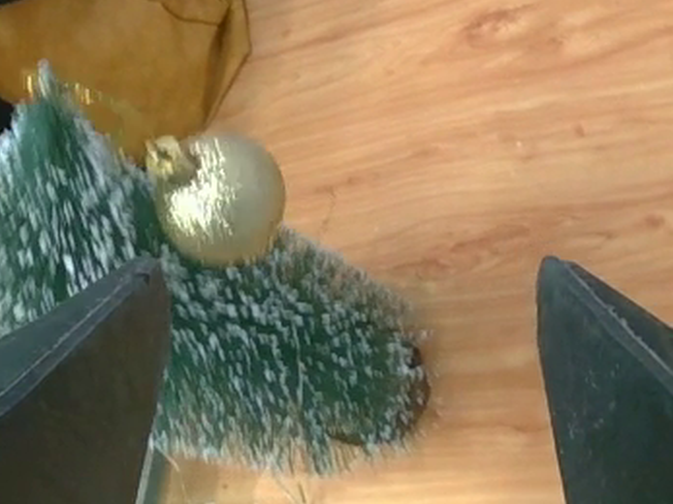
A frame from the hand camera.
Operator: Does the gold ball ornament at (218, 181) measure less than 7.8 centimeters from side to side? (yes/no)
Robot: Yes.
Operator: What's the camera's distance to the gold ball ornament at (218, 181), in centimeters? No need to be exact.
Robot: Around 23 centimeters.
